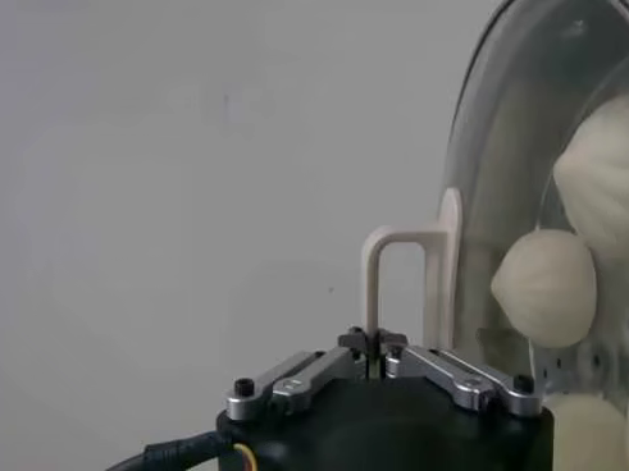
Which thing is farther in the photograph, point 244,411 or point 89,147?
point 89,147

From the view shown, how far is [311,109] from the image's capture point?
1.644ft

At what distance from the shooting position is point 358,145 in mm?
502

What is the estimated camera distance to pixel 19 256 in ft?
1.858

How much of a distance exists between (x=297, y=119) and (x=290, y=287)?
206 mm

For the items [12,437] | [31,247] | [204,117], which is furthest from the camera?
[12,437]

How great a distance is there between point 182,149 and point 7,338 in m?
0.353

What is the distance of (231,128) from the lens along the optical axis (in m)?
0.515

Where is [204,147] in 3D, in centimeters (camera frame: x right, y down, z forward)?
(-13.2, -10.6, 52.3)

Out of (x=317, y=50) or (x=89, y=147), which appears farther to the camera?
(x=89, y=147)

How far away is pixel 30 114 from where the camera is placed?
21.04 inches

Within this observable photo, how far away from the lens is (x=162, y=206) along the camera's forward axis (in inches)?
21.24

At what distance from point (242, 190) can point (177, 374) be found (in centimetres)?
26.4

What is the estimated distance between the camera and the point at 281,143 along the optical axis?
0.512 meters

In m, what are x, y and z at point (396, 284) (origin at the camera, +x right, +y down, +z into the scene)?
(0.104, 0.062, 0.526)

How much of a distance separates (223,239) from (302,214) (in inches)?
4.16

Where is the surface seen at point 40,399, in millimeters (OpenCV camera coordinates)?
(-375, 226, 599)

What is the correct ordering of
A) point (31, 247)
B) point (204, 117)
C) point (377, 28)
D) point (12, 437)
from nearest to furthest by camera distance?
point (377, 28), point (204, 117), point (31, 247), point (12, 437)

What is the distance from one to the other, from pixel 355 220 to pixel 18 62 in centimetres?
44.1

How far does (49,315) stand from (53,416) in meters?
0.148

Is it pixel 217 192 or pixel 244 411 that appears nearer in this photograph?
pixel 244 411

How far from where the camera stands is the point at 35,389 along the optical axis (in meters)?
0.597

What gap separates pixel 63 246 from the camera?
1.835ft
